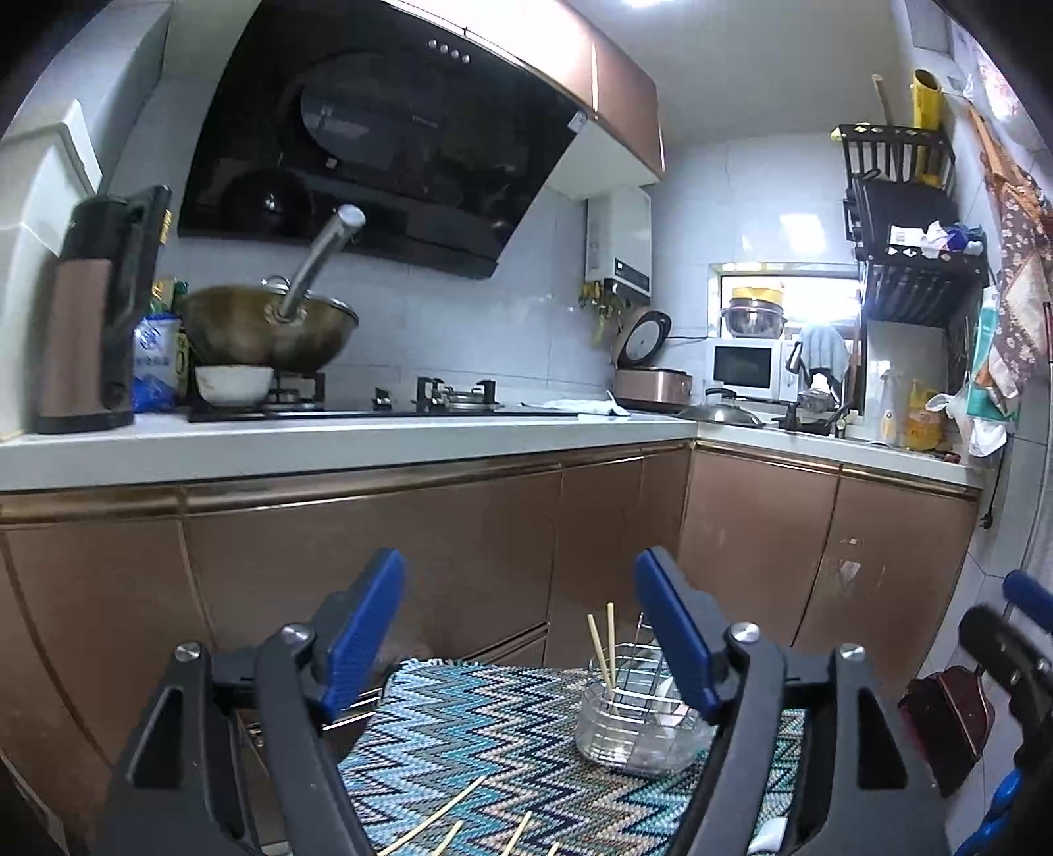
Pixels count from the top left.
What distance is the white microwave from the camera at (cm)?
140.5 cm

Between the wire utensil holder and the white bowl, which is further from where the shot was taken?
The white bowl

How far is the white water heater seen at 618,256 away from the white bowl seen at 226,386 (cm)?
145.2 cm

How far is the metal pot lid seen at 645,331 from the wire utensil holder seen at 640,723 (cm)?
153.3 cm

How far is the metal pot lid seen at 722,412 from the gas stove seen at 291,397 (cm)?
112.6 cm

